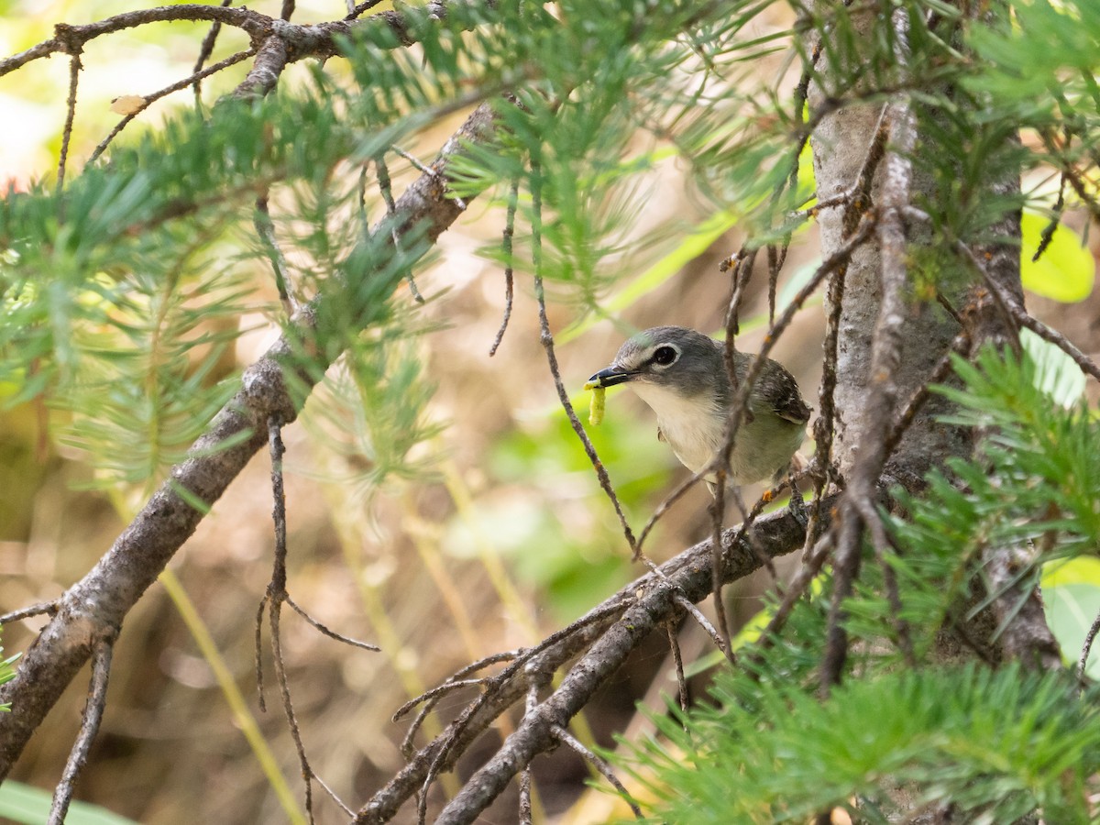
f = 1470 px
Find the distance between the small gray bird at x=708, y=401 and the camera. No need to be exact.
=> around 43 cm
